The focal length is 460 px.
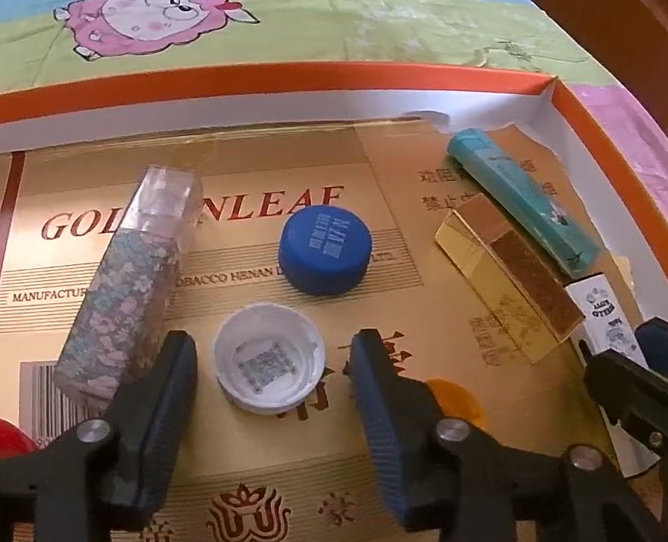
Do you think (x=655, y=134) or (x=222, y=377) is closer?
(x=222, y=377)

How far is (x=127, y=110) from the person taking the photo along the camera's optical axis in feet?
0.518

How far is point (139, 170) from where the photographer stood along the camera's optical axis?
6.42 inches

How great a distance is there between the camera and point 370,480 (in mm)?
119

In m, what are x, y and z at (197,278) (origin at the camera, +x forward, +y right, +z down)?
(0.143, -0.044, 0.003)

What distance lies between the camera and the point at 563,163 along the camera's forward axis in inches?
8.20

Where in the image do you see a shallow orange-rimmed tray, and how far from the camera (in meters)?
(244, 75), 0.163 meters

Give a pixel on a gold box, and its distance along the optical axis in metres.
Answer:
(505, 277), 0.145 metres

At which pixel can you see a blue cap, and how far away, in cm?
[325,248], 14.2 cm

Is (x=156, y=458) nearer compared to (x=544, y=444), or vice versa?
(x=156, y=458)

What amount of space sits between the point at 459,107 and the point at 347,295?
115mm

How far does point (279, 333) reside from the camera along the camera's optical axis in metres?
0.129

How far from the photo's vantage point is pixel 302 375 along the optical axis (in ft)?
0.412

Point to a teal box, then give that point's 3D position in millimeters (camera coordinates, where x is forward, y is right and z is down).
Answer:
(519,194), at (177, 77, -30)

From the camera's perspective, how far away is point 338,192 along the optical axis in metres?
0.174

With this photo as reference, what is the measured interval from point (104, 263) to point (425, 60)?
0.715 feet

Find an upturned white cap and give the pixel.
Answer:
(270, 366)

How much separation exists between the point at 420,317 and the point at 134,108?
13.2 centimetres

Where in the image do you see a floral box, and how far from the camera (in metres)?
(131, 285), 0.114 metres

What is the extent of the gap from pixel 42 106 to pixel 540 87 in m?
0.232

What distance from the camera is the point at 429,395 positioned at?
9.6cm

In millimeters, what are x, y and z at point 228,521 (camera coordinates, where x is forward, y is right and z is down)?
(107, -26, 67)

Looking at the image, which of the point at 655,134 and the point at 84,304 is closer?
the point at 84,304
